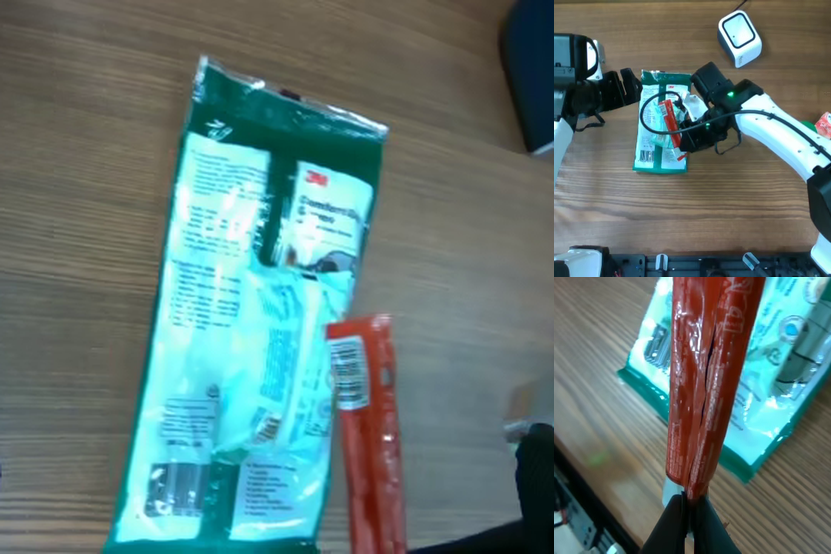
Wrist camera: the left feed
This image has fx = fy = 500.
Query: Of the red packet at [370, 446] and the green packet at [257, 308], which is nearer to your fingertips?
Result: The red packet
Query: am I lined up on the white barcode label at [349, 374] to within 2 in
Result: No
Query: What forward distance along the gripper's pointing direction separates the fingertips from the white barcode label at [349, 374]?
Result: 4.7 in
